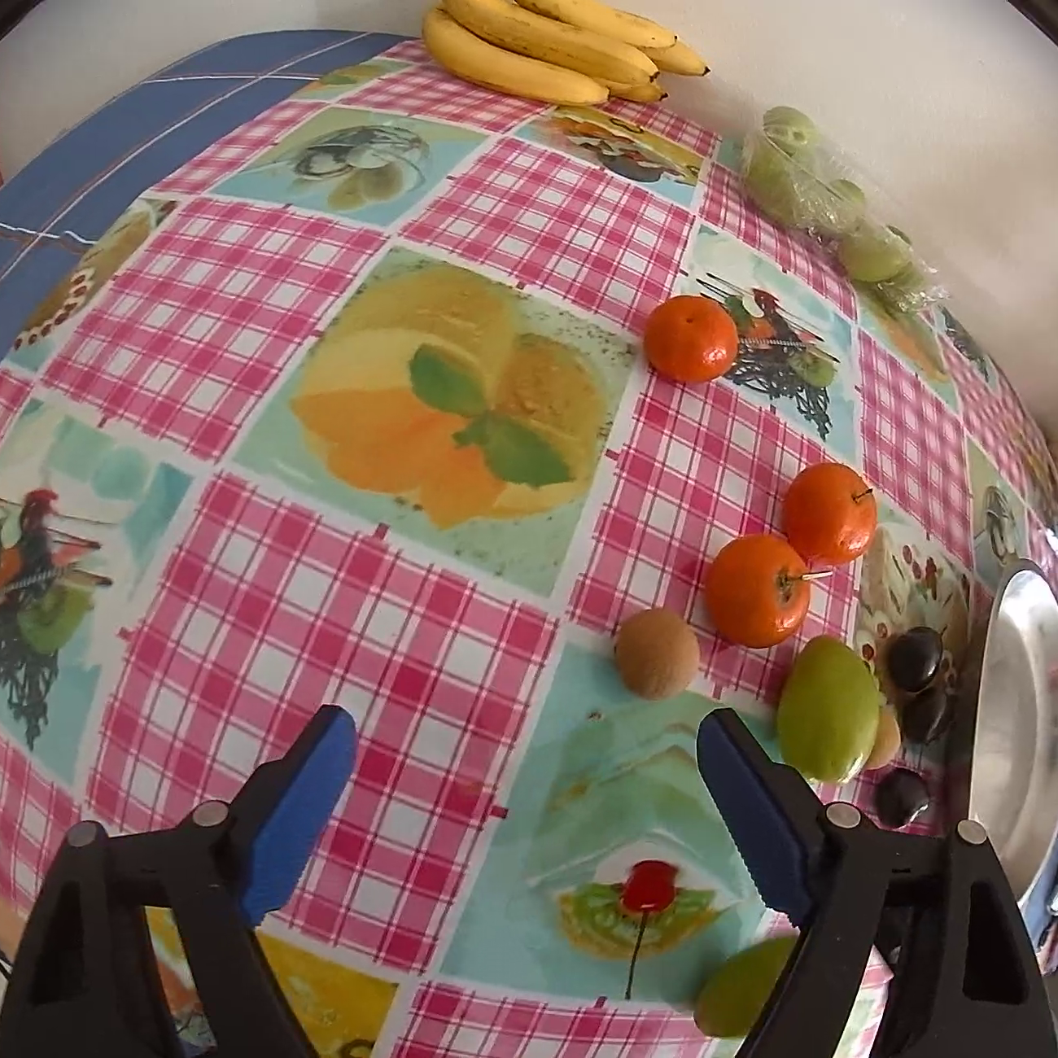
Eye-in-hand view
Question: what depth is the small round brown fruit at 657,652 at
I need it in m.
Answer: around 0.137 m

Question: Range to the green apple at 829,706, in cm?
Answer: around 13.7 cm

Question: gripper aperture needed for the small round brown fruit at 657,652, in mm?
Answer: around 25 mm

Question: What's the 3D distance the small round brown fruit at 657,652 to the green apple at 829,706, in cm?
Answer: around 6.5 cm

